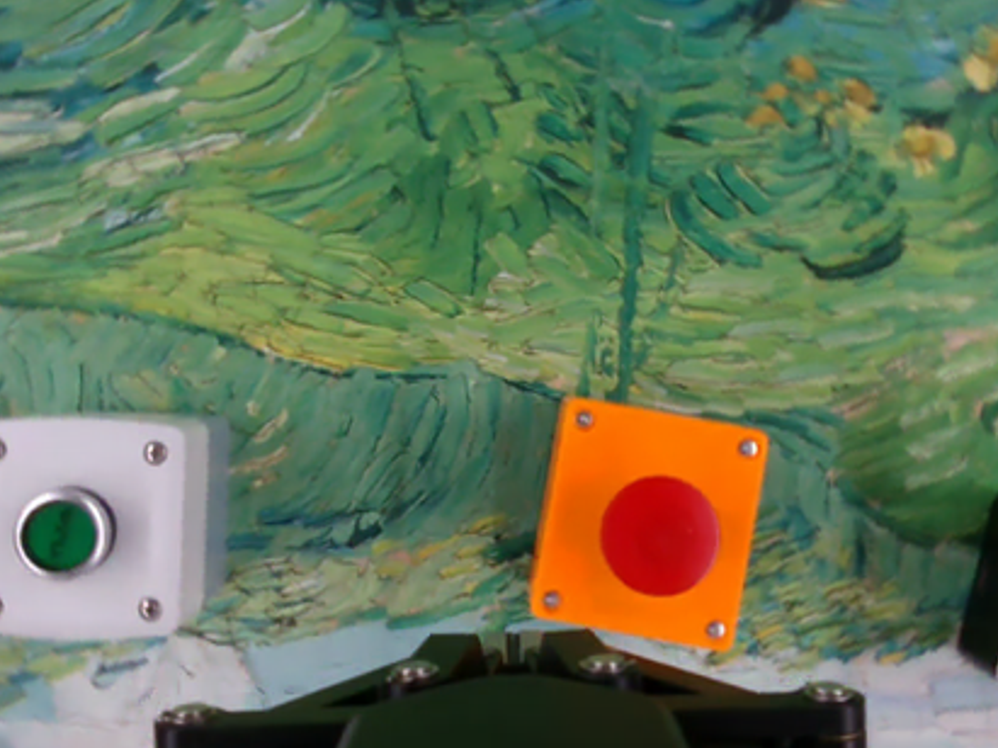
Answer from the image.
the orange box located at 654,530 camera distance - 36.2 centimetres
the orange box located at 654,530 width, estimated - 7.3 centimetres
the green cap located at 66,535 distance from viewpoint - 36.0 centimetres
